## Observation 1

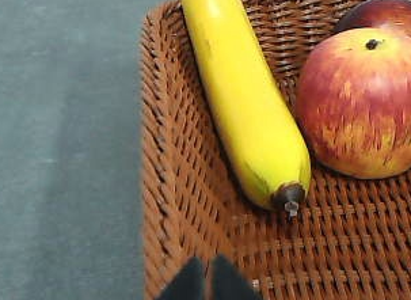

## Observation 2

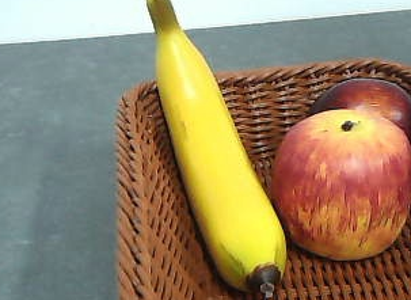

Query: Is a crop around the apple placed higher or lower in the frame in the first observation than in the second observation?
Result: higher
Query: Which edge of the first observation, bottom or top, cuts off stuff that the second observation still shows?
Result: top
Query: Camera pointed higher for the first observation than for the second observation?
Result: no
